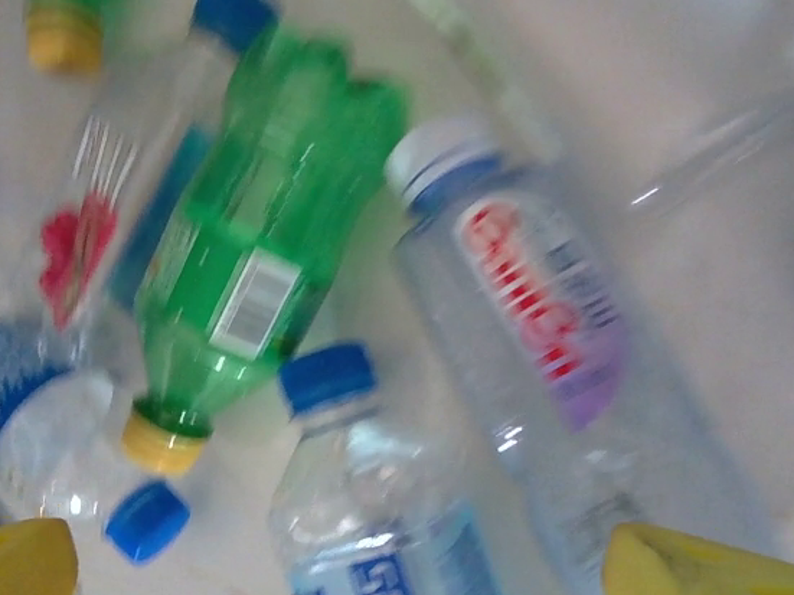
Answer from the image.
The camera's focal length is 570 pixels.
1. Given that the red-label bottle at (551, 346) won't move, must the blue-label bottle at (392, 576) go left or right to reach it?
Right.
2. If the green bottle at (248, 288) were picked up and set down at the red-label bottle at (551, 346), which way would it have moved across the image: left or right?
Right.
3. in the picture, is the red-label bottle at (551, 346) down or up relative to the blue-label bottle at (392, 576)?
Up.
